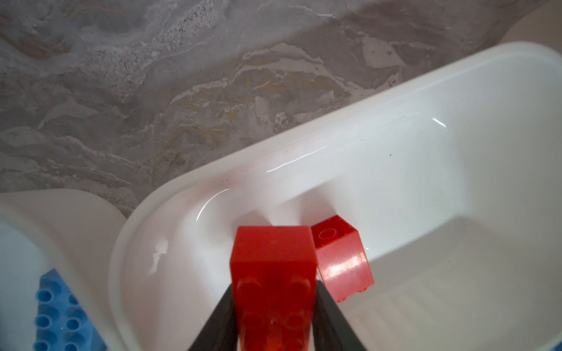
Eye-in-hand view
1. At what distance from the camera does the point at 292,187 appear?
A: 3 inches B: 25 inches C: 12 inches D: 6 inches
D: 6 inches
2. At what distance from the camera does the point at 153,297 appear?
A: 2 inches B: 4 inches
B: 4 inches
3. At what distance from the camera does the point at 336,138 appear?
A: 4 inches B: 8 inches C: 6 inches D: 3 inches
C: 6 inches
4. At what distance from the camera does the point at 454,269 appear?
A: 6 inches B: 2 inches C: 4 inches
A: 6 inches
